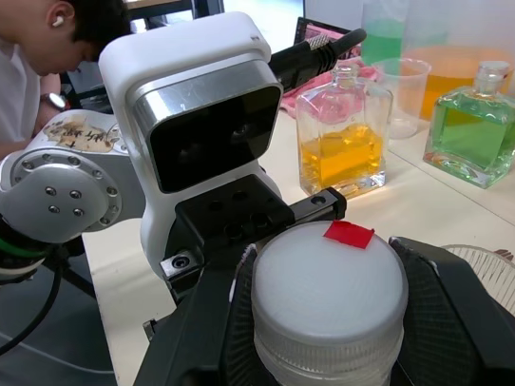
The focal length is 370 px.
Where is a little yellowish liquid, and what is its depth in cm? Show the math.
Location: (343, 161)
Edges: (300, 162), (382, 159)
Size in pixels = sqrt((382 - 300)^2 + (162 - 159)^2) = 82 px
True size: about 9.3 cm
Depth = focal length * true size / size in pixels = 370 * 9.3 / 82 = 42.0 cm
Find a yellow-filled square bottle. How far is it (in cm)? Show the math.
Location: (341, 114)
Edges: (298, 126), (386, 133)
Size in pixels = sqrt((386 - 298)^2 + (133 - 126)^2) = 88 px
True size: about 9.6 cm
Depth = focal length * true size / size in pixels = 370 * 9.6 / 88 = 40.4 cm
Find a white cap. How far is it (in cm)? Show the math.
Location: (329, 299)
Edges: (253, 302), (402, 319)
Size in pixels = sqrt((402 - 253)^2 + (319 - 302)^2) = 150 px
True size: about 3.3 cm
Depth = focal length * true size / size in pixels = 370 * 3.3 / 150 = 8.1 cm
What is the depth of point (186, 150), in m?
0.113
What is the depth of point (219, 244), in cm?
12.7
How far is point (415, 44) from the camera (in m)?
0.551
